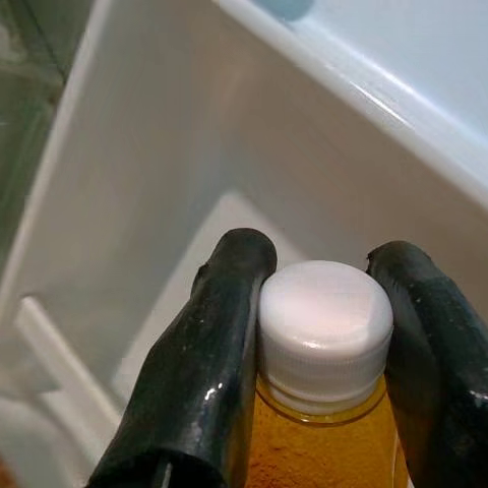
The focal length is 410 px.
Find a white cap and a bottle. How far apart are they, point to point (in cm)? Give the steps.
White cap: at (326, 314), depth ≈ 7.4 cm
Bottle: at (323, 426), depth ≈ 7.7 cm
Difference in the image plane ≈ 2.2 cm
Depth difference = 7.7 - 7.4 = 0.3 cm
Total distance = √(difference in the image plane² + depth difference²) = √(2.2² + 0.3²) = 2.2 cm
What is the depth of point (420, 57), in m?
0.157
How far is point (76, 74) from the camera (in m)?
0.168
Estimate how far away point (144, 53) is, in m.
0.173
